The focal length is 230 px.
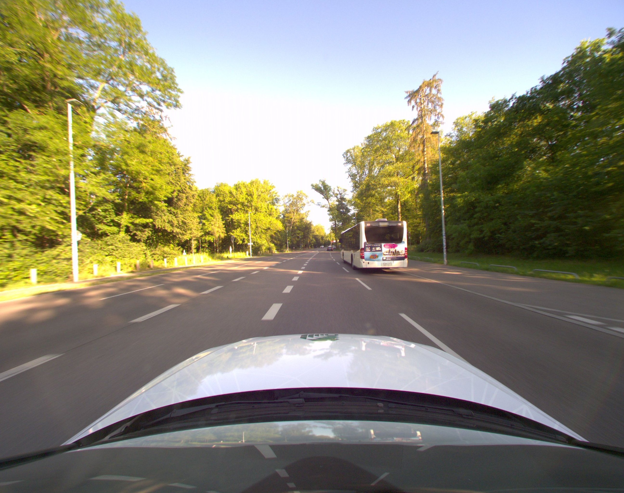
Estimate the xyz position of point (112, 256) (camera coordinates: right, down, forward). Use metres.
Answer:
(-16.48, 0.93, 18.89)

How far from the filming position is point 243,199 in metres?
47.7

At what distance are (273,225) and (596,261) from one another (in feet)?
142

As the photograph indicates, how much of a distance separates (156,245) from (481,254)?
3377 cm

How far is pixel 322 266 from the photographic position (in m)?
17.8

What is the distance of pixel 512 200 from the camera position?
55.5ft

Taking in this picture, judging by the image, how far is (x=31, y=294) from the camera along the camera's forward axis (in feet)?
28.3

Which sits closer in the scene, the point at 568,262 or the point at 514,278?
the point at 514,278

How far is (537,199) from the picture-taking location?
1515 centimetres

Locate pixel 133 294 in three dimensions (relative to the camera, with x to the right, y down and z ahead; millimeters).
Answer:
(-6371, 1687, 8155)

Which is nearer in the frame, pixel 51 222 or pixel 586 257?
pixel 51 222

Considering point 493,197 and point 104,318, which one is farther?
point 493,197

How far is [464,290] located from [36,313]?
12.0 metres

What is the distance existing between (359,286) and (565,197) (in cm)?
1310

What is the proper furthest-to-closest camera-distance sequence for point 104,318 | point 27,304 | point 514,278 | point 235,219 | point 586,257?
point 235,219, point 586,257, point 514,278, point 27,304, point 104,318

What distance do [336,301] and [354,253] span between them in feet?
27.6

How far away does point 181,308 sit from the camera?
19.4ft

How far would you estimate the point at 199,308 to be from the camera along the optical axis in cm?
594

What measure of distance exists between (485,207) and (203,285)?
23.3 meters

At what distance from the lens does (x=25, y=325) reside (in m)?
4.93

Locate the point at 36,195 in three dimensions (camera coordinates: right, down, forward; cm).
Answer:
(-1671, -291, 1393)

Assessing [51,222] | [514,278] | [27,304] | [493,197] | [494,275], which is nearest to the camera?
[27,304]

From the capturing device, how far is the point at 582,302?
585 cm
